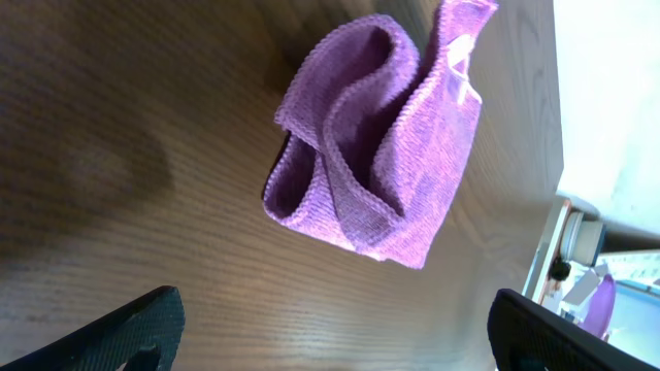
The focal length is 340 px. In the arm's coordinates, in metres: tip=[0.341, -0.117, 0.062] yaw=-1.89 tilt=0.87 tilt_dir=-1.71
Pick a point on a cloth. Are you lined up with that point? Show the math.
Cloth: at (376, 113)
Going straight down, the gripper lands at: (196, 227)
Error right in the picture ~ 0.058 m
Error up in the picture ~ 0.047 m
Picture right, in the arm's axes = (cos(yaw), sin(yaw)) = (cos(-1.89), sin(-1.89)) = (-0.314, -0.949)
Picture up, in the arm's axes = (-sin(yaw), cos(yaw)) = (0.949, -0.314)
Move = error right * picture right + error up * picture up = 0.058 * (-0.314, -0.949) + 0.047 * (0.949, -0.314) = (0.026, -0.070) m
Goal = tip + move = (0.341, -0.117) + (0.026, -0.070) = (0.367, -0.187) m
Distance to move = sqrt(0.026**2 + (-0.070)**2) = 0.075 m
Lined up (within 0.02 m)? 0.075 >= 0.02, so no
